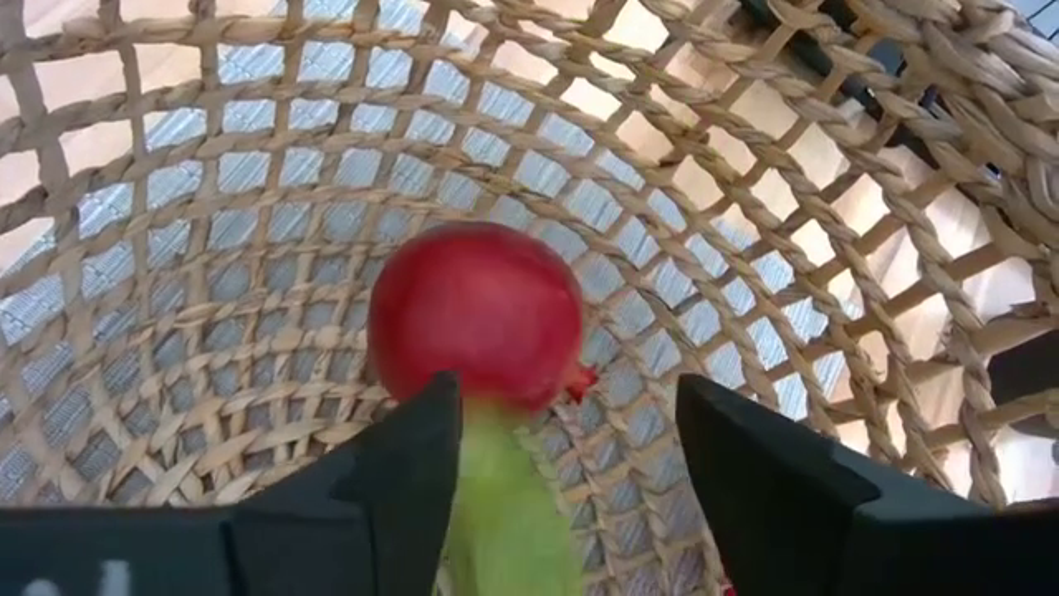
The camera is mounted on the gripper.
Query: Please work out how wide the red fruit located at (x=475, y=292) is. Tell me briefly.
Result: Probably around 0.076 metres.
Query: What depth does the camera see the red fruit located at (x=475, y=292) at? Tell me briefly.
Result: Maybe 0.181 metres.
